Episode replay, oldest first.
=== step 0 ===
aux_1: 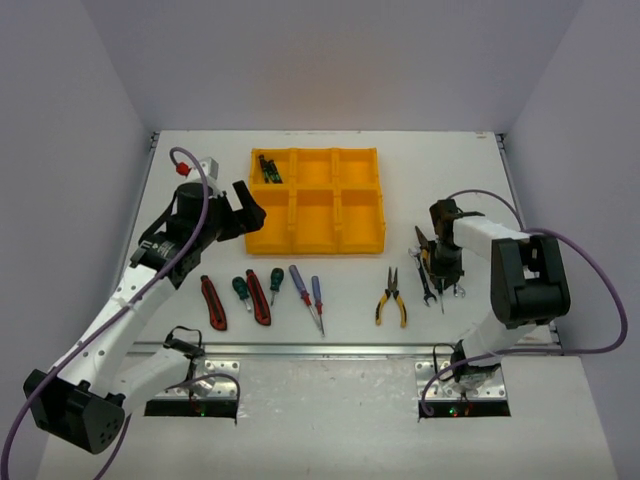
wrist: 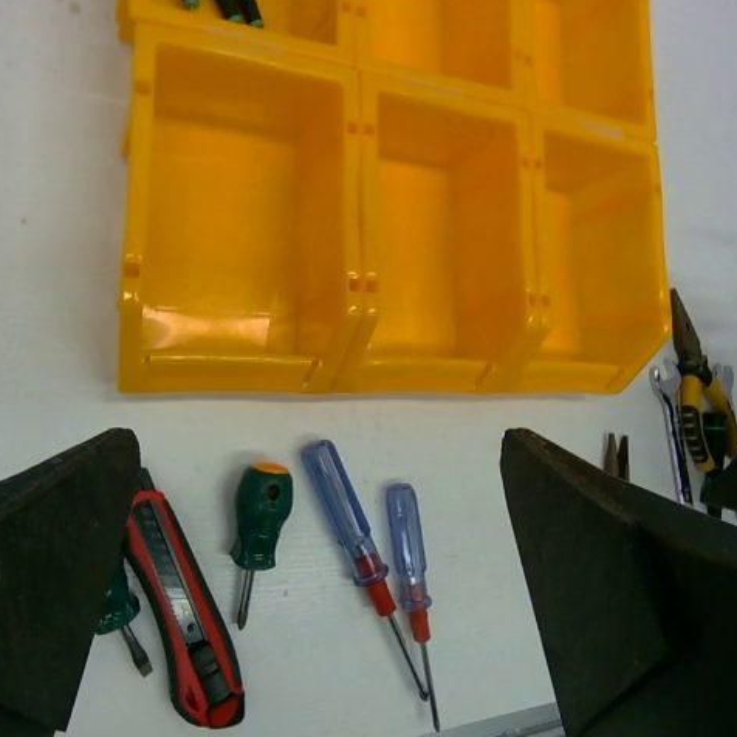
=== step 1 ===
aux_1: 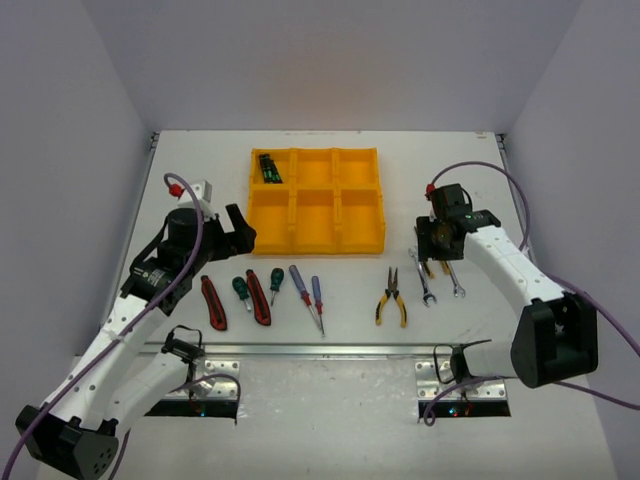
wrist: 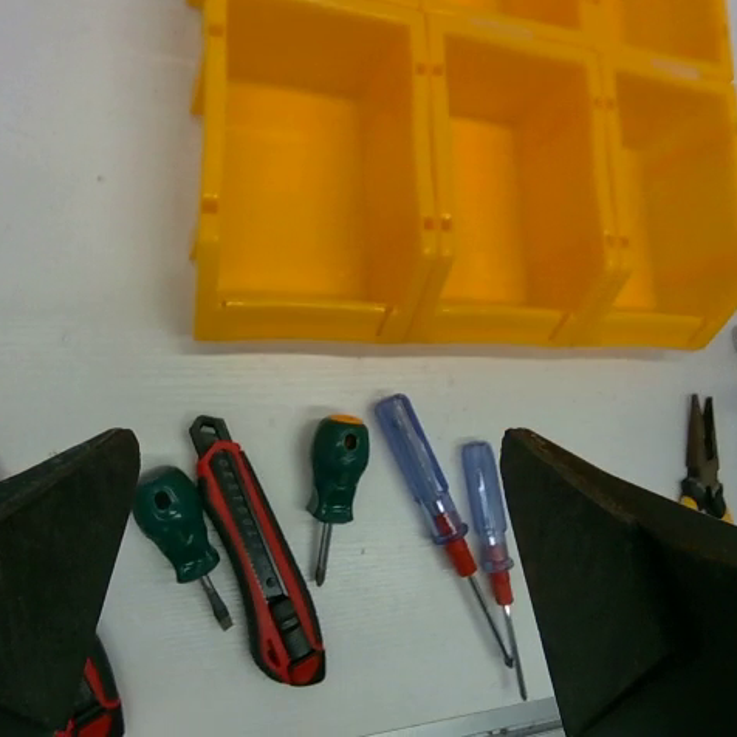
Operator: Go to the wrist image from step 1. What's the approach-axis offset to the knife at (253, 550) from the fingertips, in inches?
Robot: 2.0 in.
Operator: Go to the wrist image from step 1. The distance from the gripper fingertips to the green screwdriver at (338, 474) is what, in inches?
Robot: 7.4 in.
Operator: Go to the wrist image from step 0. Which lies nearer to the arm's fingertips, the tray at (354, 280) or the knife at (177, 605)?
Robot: The tray.
